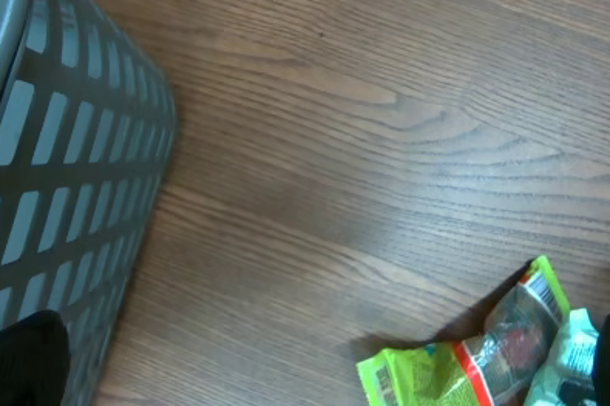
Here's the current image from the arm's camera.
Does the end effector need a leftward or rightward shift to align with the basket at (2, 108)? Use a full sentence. Relative to the end effector, the basket falls on the left.
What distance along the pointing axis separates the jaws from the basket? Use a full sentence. Along the gripper's pointing direction, the basket lies ahead of the fingertips by 0.034 m.
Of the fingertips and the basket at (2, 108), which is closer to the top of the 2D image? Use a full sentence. The basket at (2, 108) is nearer the top of the 2D image than the fingertips.
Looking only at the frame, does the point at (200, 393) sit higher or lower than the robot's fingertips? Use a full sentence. The point at (200, 393) is lower in the frame.
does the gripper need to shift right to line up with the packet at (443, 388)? yes
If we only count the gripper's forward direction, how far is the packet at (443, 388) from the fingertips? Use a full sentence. The approach depth from the fingertips to the packet at (443, 388) is about 0.163 m.
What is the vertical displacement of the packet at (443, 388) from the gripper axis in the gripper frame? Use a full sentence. The tool-frame vertical offset from the gripper line to the packet at (443, 388) comes out to 0.209 m down.
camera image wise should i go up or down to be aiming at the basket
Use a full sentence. In the camera picture, the vertical way to aim at the basket is up.
